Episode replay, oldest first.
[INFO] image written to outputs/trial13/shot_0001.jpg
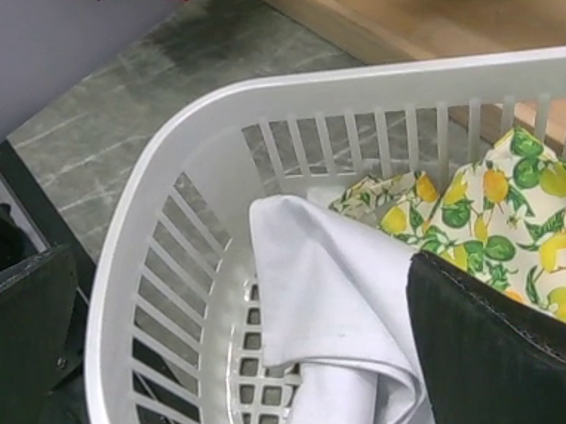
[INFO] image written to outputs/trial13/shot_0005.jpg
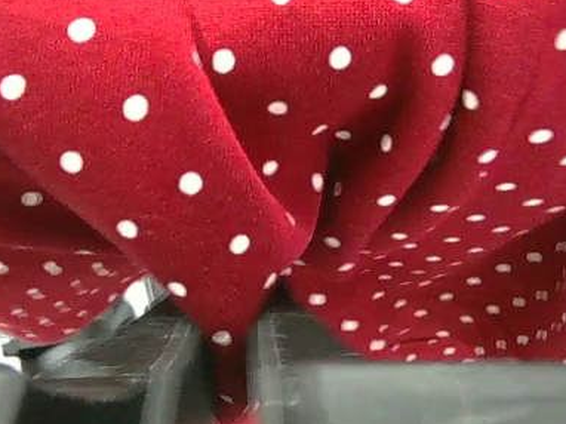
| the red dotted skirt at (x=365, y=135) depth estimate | 95 mm |
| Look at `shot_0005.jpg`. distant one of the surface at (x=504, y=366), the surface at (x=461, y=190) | The surface at (x=461, y=190) |
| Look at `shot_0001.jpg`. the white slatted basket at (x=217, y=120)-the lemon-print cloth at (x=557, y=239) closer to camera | The lemon-print cloth |
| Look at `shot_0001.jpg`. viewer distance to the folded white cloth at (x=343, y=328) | 371 mm |
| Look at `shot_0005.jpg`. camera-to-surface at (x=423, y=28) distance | 81 mm |
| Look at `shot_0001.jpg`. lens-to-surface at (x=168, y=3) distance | 782 mm |
